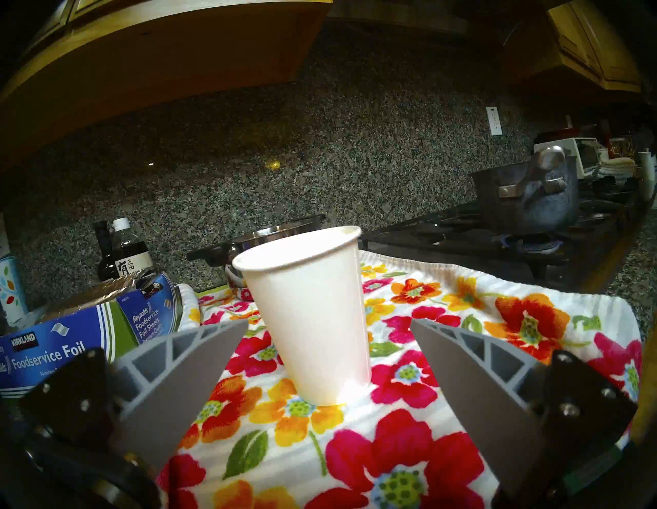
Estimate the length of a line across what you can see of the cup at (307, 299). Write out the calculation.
Actual span ~ 12.3 cm
Edge pixels: (294, 235), (330, 405)
Span in the image = sqrt((330 - 294)**2 + (405 - 235)**2) = 174 px
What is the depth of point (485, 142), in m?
0.850
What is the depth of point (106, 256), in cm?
44.7
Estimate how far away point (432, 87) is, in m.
0.743
